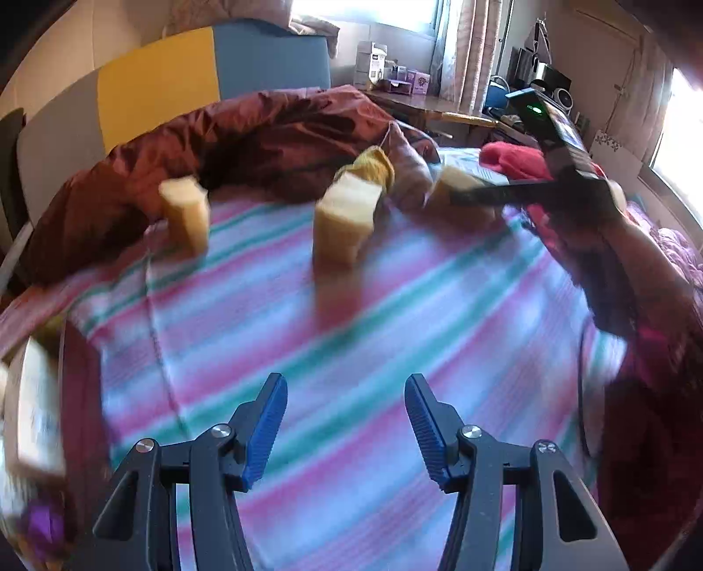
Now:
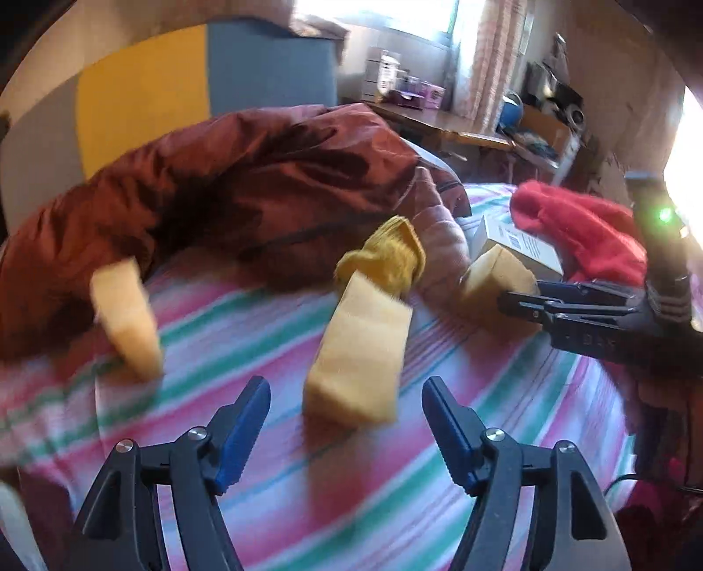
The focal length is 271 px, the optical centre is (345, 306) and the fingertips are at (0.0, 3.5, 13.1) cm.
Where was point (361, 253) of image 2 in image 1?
[348, 166]
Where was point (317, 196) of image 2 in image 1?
[320, 144]
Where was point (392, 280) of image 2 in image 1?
[370, 179]
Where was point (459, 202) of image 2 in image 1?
[428, 150]
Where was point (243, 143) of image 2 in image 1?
[265, 111]
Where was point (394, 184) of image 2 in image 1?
[376, 139]
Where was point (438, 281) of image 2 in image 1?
[407, 192]
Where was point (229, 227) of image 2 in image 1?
[257, 163]
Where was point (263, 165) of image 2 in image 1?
[281, 124]
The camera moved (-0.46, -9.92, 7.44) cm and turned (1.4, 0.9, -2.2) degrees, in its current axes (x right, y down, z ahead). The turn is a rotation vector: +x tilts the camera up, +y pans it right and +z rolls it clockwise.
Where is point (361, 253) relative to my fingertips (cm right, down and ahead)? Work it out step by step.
Same point in image 1: (348, 166)
Lens distortion: too large to triangulate
Estimated depth ~ 17.3 cm
Right of the camera = (x - centre x) * depth / focal length = (361 - 345) * 17.3 / 271 = 1.0 cm
Down from the camera = (y - centre y) * depth / focal length = (253 - 306) * 17.3 / 271 = -3.4 cm
From the fingertips = (right, down, depth) - fingertips = (1.0, -3.4, 17.3) - (0.0, 3.5, 13.1) = (1.0, -6.9, 4.2) cm
Would the fingertips close on that exact spot? no
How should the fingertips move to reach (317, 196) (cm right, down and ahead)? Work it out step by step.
Same point in image 1: (320, 144)
Lens distortion: too large to triangulate
Estimated depth ~ 22.0 cm
Right of the camera ~ -2.4 cm
Down from the camera ~ -9.6 cm
From the fingertips = (right, down, depth) - fingertips = (-2.4, -9.6, 22.0) - (0.0, 3.5, 13.1) = (-2.4, -13.1, 8.9) cm
Would the fingertips close on that exact spot? no
